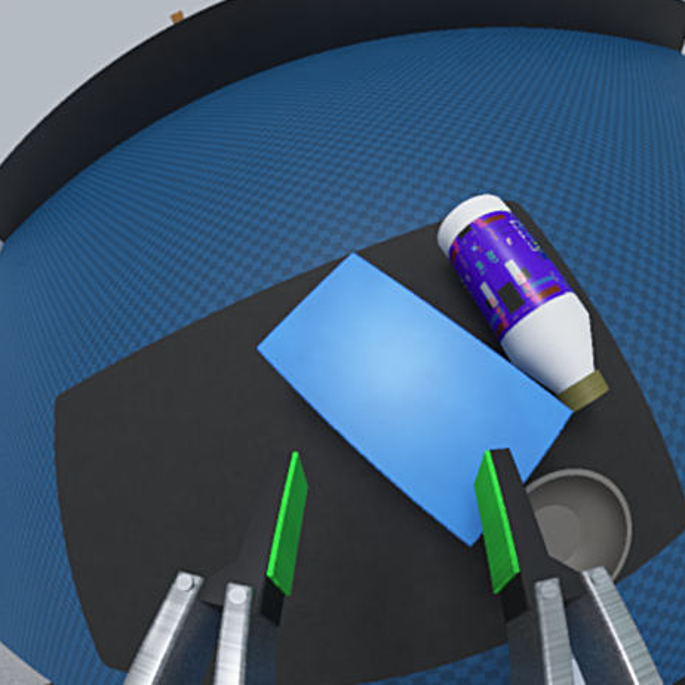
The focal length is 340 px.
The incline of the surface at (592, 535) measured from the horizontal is 34 deg.
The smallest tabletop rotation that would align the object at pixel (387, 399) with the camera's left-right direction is 45 deg.
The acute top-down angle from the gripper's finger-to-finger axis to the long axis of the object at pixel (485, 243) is 68 deg.
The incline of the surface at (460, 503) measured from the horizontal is 0 deg.
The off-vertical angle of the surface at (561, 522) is 90 deg.
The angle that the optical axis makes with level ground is 64 deg.
